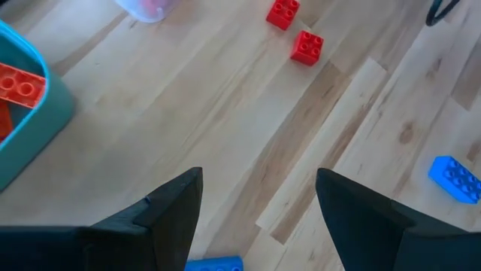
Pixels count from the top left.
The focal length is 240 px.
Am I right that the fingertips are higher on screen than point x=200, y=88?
no
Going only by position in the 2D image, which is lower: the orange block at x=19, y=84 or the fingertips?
the fingertips
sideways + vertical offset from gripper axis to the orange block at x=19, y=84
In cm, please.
left 23.0, up 2.4
